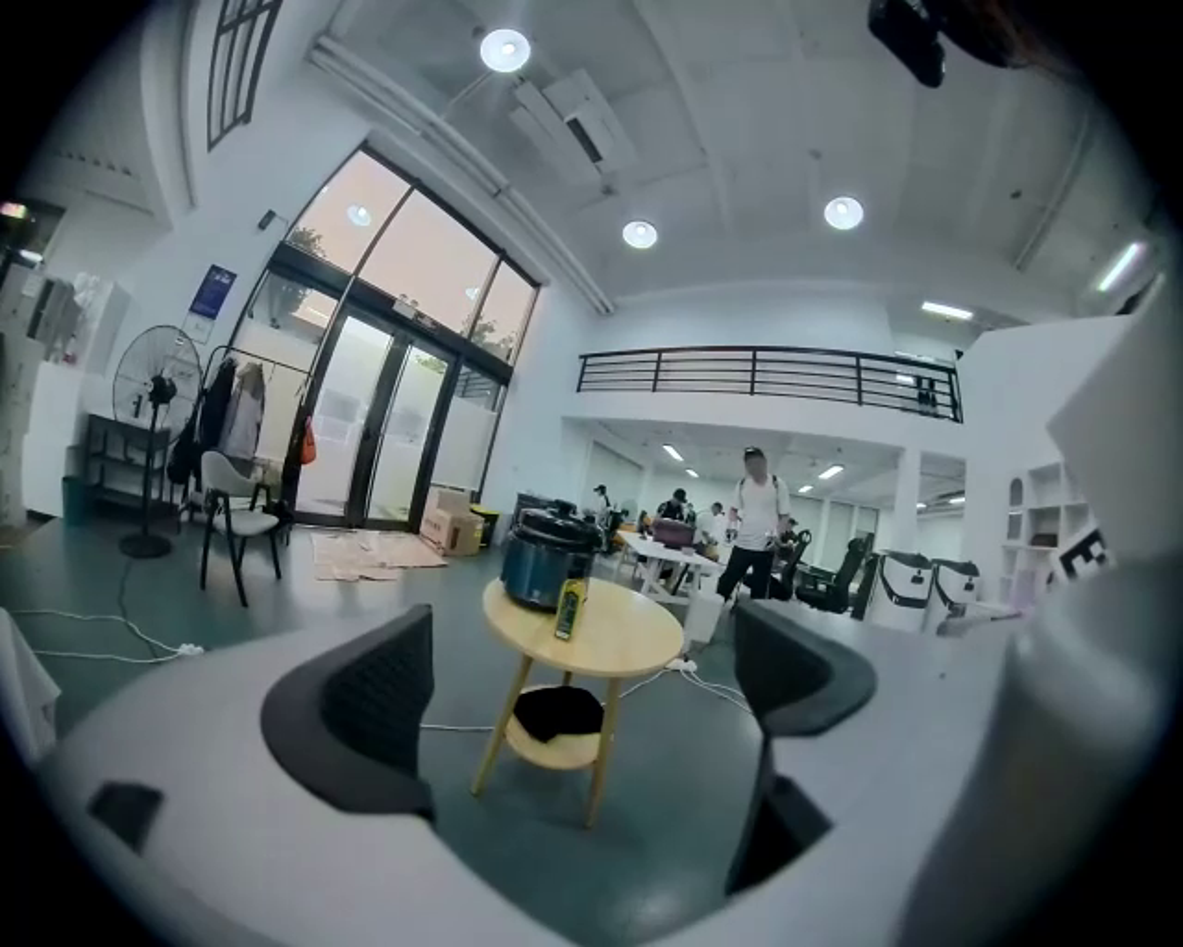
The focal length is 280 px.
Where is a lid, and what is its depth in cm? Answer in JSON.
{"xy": [557, 528], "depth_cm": 70.0}
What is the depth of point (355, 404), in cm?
250.7
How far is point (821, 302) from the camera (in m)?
3.152
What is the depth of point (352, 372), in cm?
240.5
